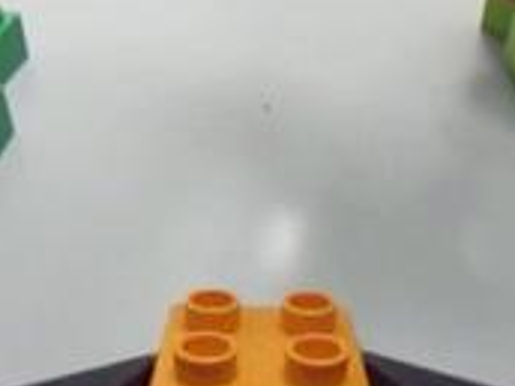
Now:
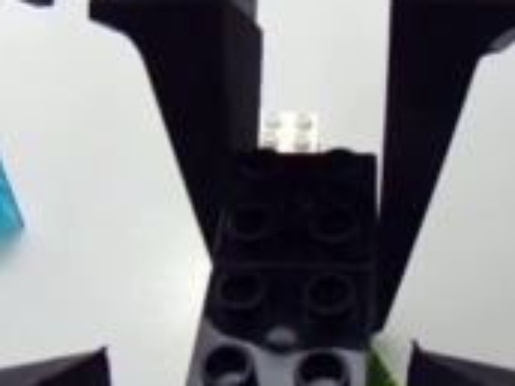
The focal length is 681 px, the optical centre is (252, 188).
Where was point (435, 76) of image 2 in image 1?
out of view
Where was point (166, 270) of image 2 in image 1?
out of view
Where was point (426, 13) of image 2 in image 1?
out of view
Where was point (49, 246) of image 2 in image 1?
out of view
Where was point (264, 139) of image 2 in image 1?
out of view
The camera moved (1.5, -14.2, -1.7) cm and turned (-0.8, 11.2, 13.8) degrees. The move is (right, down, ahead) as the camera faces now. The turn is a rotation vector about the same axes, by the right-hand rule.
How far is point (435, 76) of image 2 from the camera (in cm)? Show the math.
Same point in image 1: out of view, so can't triangulate
Depth by eye ~ 13.5 cm
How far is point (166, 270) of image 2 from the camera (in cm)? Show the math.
Same point in image 1: out of view, so can't triangulate
Depth by eye ~ 30.8 cm
